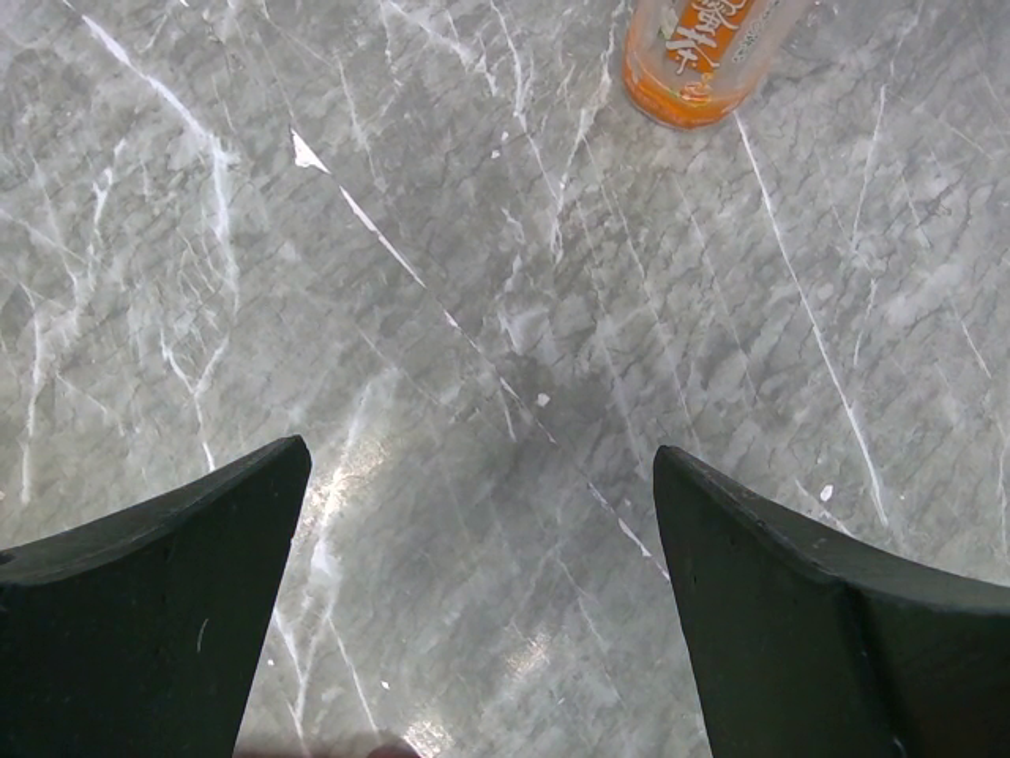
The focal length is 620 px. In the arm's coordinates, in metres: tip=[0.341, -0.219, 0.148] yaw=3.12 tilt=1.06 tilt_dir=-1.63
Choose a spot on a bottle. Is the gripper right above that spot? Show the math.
Bottle: pixel (699, 56)
Where the gripper would land: (468, 472)
Offset right in the picture ~ 0.090 m
Offset up in the picture ~ 0.171 m
Picture right, in the arm's axes = (cos(yaw), sin(yaw)) = (cos(3.12), sin(3.12)) = (-1.000, 0.022)
Picture up, in the arm's axes = (-sin(yaw), cos(yaw)) = (-0.022, -1.000)
Move = offset right * picture right + offset up * picture up = 0.090 * (-1.000, 0.022) + 0.171 * (-0.022, -1.000) = (-0.094, -0.169) m
New position = tip + move = (0.341, -0.219) + (-0.094, -0.169) = (0.247, -0.388) m
Distance to move = sqrt((-0.094)**2 + (-0.169)**2) = 0.193 m
Lined up (within 0.02 m)? 0.193 >= 0.02, so no
